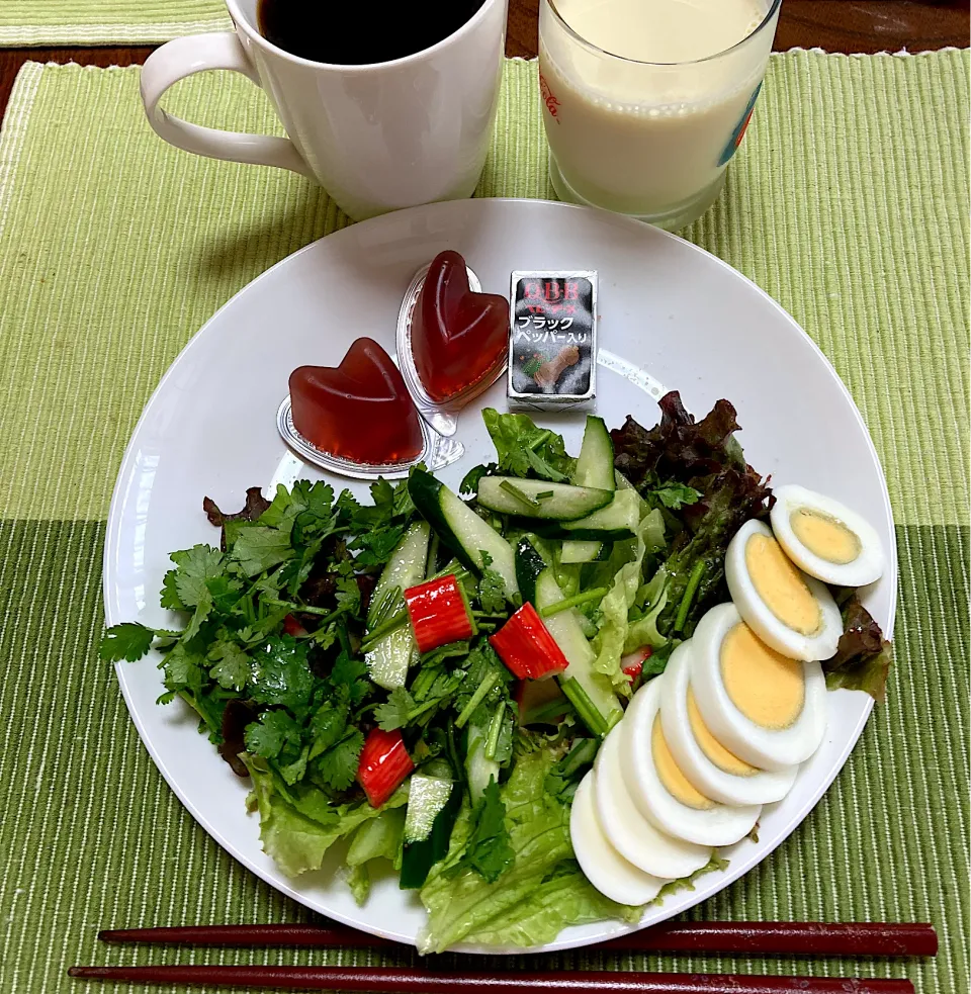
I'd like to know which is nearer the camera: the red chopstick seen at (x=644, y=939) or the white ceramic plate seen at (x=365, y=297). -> The red chopstick
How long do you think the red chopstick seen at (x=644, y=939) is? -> 22.6 centimetres
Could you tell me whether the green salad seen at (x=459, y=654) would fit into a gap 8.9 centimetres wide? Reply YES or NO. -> NO
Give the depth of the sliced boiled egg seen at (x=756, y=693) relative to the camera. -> 34.0 centimetres
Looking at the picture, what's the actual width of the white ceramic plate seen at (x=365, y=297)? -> 22.8 centimetres
